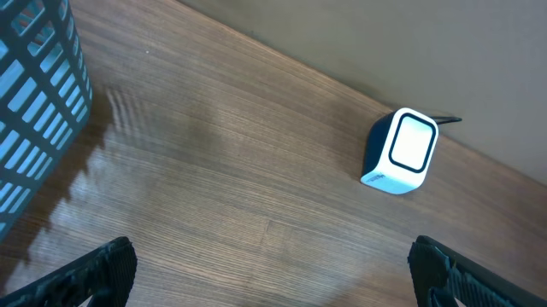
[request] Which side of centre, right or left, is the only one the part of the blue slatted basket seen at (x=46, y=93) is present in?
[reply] left
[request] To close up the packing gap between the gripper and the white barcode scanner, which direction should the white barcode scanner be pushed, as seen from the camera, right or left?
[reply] left
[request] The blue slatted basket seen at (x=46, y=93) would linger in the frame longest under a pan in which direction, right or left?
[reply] left
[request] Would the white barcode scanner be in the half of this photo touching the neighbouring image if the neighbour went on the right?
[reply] yes
